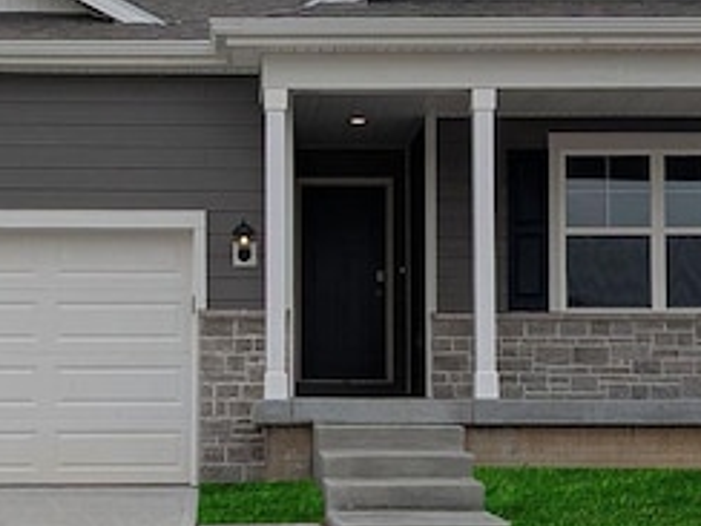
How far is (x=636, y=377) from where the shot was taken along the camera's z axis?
12.2 meters

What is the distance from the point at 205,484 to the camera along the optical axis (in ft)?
36.7

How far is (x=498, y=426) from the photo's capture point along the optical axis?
34.2 ft

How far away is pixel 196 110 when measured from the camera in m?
11.3

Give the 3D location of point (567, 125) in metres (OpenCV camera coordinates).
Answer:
(1.70, -1.08, 12.37)

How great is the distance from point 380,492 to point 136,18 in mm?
4495

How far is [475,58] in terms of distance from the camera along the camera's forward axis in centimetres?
1079

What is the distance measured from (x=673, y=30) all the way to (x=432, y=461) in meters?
3.41

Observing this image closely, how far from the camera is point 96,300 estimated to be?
37.0 feet

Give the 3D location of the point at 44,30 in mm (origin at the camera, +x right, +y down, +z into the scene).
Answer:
(-2266, -1724, 11424)

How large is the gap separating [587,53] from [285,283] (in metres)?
2.61

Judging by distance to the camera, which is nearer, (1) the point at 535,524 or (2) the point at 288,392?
(1) the point at 535,524

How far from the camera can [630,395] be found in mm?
12208

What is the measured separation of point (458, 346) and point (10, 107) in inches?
151

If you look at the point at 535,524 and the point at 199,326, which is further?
the point at 199,326

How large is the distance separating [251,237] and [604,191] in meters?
2.98

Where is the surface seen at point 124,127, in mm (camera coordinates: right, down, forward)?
(-1639, -981, 11256)

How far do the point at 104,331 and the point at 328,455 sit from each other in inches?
98.0

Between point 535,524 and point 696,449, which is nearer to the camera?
point 535,524

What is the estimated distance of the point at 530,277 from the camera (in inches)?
483

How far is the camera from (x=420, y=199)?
497 inches
